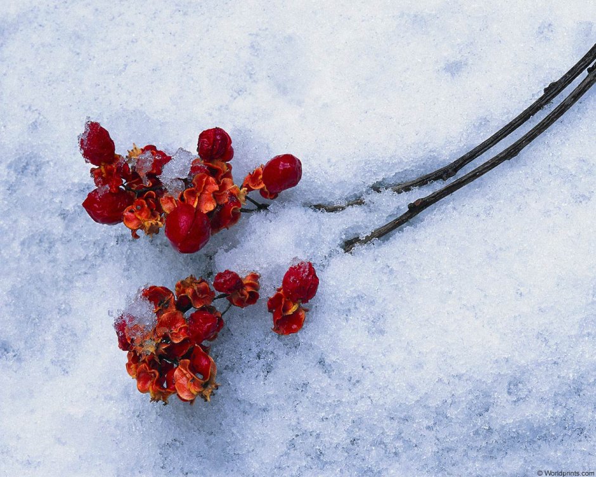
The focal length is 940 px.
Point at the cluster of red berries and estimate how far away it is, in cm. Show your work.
Pixel: (181, 209)
Edge pixels: (96, 184), (293, 186)
Size in pixels = √((293 - 96)² + (186 - 184)²) = 197 px
True size ≈ 3.0 cm
Distance = focal length × true size / size in pixels = 940 × 3.0 / 197 = 14.3 cm
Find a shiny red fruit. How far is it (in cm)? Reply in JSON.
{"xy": [187, 228], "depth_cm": 14.0}
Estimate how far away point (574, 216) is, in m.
0.157
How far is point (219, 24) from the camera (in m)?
0.168
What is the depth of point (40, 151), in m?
0.164
